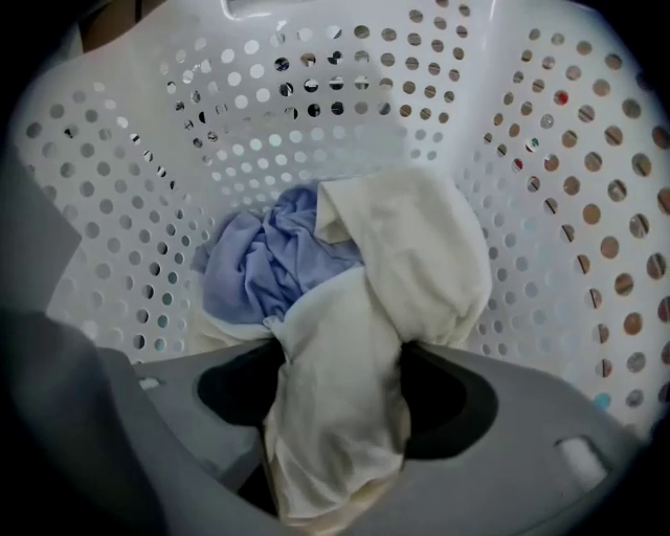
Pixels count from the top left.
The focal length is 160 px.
distance point (267, 290) and point (333, 235)
Use millimetres. No need to be exact. Reply in plain English.

Measured in 3D, the distance from point (267, 290) to point (333, 235) is 54 millimetres.

What's the camera depth reading for point (333, 235)? Use millimetres. No need to be exact. Reply in plain English.

Judging by eye, point (333, 235) is 97 millimetres from the camera.

Along the viewing direction, how far away is point (267, 290)? Use millimetres. No need to be exact. Reply in plain English.

In this image, the depth of point (267, 290) is roughly 94 millimetres.

How far does the camera sit from point (332, 226)? Use millimetres. No need to be exact. Reply in plain English.

In camera coordinates, point (332, 226) has a depth of 97 millimetres.

